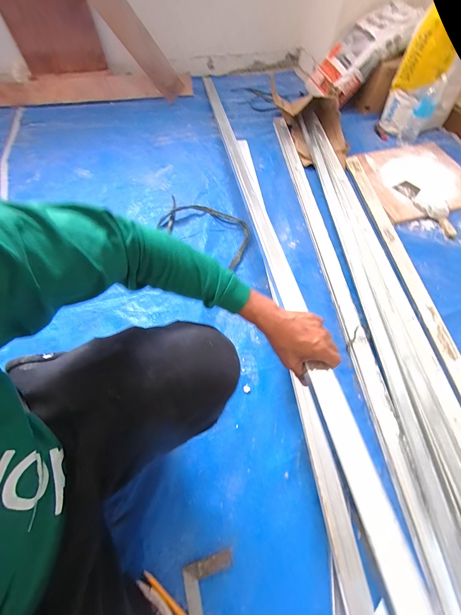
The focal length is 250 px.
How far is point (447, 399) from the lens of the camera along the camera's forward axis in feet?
2.120

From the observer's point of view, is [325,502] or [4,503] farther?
[325,502]

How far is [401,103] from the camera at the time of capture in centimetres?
110.6

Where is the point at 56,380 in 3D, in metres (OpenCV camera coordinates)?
(-0.229, 0.095, 0.323)

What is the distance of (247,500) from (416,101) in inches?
63.72

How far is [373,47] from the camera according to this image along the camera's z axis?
3.448 feet

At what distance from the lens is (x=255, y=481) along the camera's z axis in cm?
57.4

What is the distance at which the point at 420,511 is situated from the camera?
1.764ft

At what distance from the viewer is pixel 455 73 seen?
1.019 metres

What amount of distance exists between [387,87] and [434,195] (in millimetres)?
608

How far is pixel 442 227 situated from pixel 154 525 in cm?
129.2

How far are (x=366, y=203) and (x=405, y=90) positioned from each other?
609 mm

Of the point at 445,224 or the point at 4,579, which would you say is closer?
the point at 4,579

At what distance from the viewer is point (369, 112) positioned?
1.235 metres

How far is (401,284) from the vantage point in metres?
0.784

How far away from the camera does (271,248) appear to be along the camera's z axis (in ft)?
2.052

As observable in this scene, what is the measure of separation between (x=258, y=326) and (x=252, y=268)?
0.468 metres

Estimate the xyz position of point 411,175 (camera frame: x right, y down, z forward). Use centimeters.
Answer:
(76.1, -55.5, 103.5)

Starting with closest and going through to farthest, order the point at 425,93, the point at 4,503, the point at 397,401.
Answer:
the point at 4,503
the point at 397,401
the point at 425,93

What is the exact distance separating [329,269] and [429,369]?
40.4 cm

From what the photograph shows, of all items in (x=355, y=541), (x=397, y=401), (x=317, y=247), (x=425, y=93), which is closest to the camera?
(x=355, y=541)

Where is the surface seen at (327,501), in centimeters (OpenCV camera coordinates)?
(20.8, 41.7, 52.9)

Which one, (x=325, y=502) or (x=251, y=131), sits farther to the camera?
(x=251, y=131)
